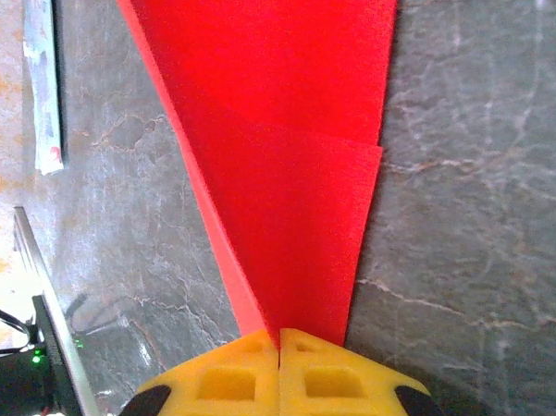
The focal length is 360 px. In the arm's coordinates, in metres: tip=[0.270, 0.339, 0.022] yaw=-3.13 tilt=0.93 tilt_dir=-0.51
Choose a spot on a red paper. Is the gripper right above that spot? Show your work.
Red paper: at (269, 79)
Going straight down, the gripper lands at: (298, 341)
Offset right in the picture: about -0.001 m
Offset up in the picture: about 0.067 m
Picture right, in the arm's axes = (cos(yaw), sin(yaw)) = (cos(-3.13), sin(-3.13)) = (-1.000, -0.012)
Picture up, in the arm's axes = (-sin(yaw), cos(yaw)) = (0.012, -1.000)
Move = offset right * picture right + offset up * picture up = -0.001 * (-1.000, -0.012) + 0.067 * (0.012, -1.000) = (0.002, -0.067) m
Goal = tip + move = (0.270, 0.339) + (0.002, -0.067) = (0.272, 0.272) m
Length of the move = sqrt(0.002^2 + (-0.067)^2) = 0.067 m
Lined up (within 0.02 m)? 0.067 >= 0.02, so no
